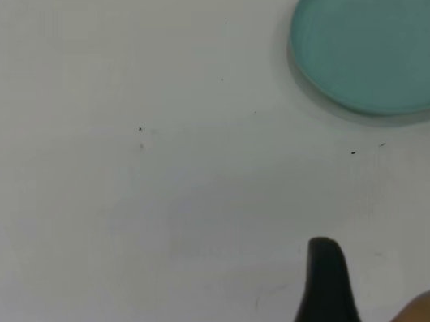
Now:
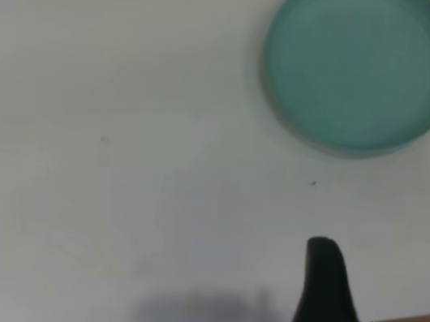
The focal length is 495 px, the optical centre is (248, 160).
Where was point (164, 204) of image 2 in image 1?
[203, 181]
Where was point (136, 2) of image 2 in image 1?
[174, 10]
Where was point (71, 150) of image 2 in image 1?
[114, 138]
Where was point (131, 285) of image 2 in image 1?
[173, 261]
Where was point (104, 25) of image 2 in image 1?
[145, 31]
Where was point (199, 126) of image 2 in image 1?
[235, 107]
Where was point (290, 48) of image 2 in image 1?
[321, 30]
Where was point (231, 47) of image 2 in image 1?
[263, 36]
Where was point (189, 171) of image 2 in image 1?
[227, 149]
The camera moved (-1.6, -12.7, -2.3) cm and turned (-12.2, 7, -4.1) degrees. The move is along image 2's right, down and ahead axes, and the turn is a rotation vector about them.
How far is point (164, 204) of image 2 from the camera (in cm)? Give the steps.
In image 1: (203, 181)
Lens distortion: small
With the camera's turn undone = (203, 181) rotated by (12.2, -7, 4.1) degrees = (142, 68)
Shift in y = 68 - 204 = -136 px
Pixels from centre = 68 - 160 = -92 px
Depth = (focal length · move down - pixels from centre · move ahead) / shift = (495 · (-12.7) - (-92) · (-2.3)) / (-136) = (-6286.5 - 211.6) / (-136) = -6498.1 / (-136) = 47.8 cm
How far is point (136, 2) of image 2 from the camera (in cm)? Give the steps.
In image 1: (174, 10)
Lens distortion: small
With the camera's turn undone = (174, 10) rotated by (12.2, -7, 4.1) degrees = (117, -129)
Shift in y = -129 - 2 = -131 px
Pixels from centre = -129 - 160 = -289 px
Depth = (focal length · move down - pixels from centre · move ahead) / shift = (495 · (-12.7) - (-289) · (-2.3)) / (-131) = (-6286.5 - 664.7) / (-131) = -6951.2 / (-131) = 53.1 cm
